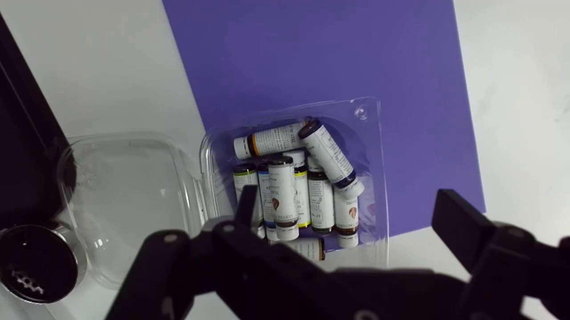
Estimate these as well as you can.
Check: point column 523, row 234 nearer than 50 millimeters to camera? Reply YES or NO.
NO
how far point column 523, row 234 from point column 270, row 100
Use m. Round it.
It comes to 0.25 meters.
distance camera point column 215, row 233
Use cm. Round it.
I'd say 11 centimeters.
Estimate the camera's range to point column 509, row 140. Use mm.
It's about 326 millimeters away.
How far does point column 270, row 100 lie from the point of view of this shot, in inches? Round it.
Depth: 13 inches.
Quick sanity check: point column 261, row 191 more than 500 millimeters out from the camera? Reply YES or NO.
NO
